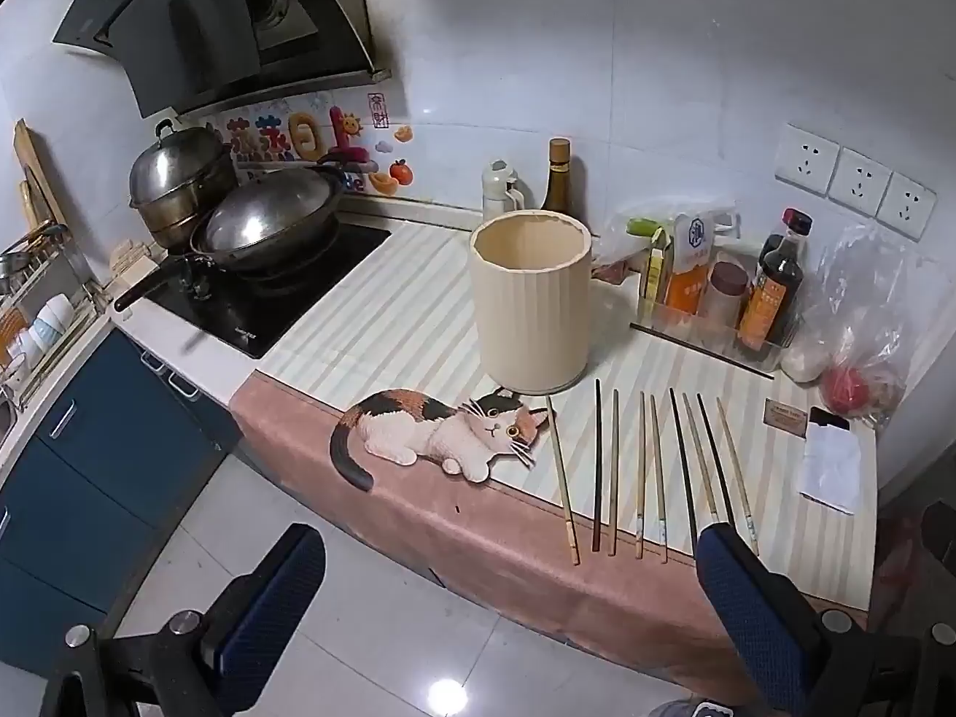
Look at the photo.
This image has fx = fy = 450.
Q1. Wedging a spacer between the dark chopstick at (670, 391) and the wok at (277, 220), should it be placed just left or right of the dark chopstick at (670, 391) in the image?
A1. Left

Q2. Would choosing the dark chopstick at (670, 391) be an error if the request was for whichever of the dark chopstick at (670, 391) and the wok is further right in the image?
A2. No

